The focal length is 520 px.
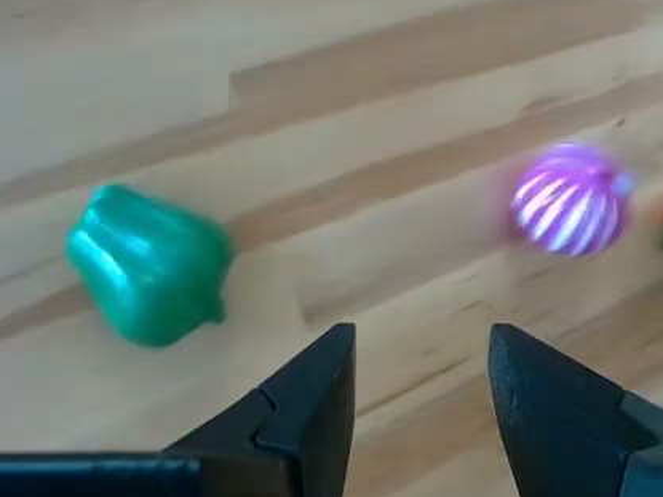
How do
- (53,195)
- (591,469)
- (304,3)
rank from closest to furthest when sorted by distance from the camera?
(591,469) < (53,195) < (304,3)

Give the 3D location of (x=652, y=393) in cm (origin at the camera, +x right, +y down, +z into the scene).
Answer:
(20.0, 9.1, 29.9)

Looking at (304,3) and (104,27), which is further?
(304,3)

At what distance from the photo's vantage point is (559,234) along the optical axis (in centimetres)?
24.6

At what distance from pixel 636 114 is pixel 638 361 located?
0.149 m

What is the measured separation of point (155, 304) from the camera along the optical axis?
175 millimetres

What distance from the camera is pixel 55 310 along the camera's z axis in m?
0.203

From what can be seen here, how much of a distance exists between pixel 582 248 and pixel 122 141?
213 millimetres

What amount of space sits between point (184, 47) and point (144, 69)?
1.8 centimetres

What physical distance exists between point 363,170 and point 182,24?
94 mm

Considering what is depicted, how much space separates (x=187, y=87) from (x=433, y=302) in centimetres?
14.6

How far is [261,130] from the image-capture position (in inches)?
8.88

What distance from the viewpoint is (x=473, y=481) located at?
0.263 m

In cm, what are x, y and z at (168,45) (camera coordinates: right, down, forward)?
(-6.3, -8.0, 21.2)

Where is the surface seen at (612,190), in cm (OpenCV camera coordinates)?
(13.8, -2.8, 24.1)

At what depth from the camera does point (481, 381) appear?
26.3cm

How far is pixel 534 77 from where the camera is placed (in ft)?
0.875

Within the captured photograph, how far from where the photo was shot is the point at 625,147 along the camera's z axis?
28.7cm

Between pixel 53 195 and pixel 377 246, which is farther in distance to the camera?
pixel 377 246

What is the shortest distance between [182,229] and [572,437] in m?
0.147

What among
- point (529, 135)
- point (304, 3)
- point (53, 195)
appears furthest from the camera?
point (529, 135)

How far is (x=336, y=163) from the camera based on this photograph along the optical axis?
0.236m
